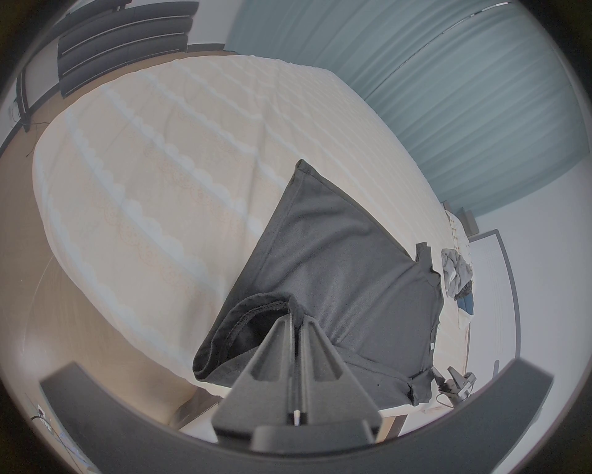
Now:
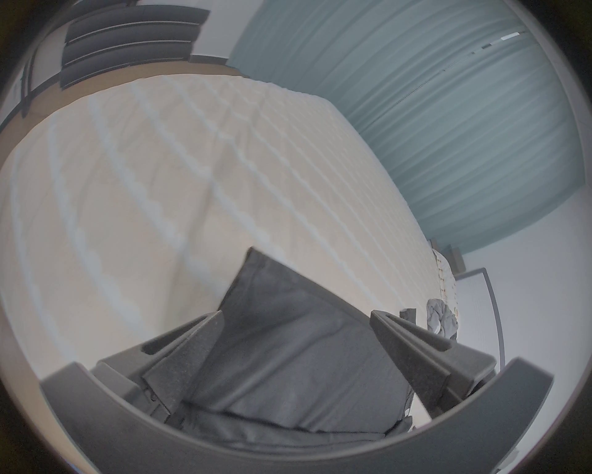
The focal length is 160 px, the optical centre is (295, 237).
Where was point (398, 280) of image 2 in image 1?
[412, 218]
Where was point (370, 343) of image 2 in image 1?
[394, 254]
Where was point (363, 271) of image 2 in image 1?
[380, 199]
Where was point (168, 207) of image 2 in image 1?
[237, 134]
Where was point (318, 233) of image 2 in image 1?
[341, 164]
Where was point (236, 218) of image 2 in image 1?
[284, 145]
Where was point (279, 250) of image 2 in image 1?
[316, 168]
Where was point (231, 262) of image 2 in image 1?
[286, 169]
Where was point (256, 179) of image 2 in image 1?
[291, 124]
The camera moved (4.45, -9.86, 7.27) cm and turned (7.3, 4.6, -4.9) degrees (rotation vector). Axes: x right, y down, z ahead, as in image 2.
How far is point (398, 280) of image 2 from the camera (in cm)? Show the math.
Match in image 1: (412, 218)
Lens distortion: too large to triangulate
Estimated depth ≈ 42.2 cm
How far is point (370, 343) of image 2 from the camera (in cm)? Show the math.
Match in image 1: (394, 254)
Lens distortion: too large to triangulate
Estimated depth ≈ 24.1 cm
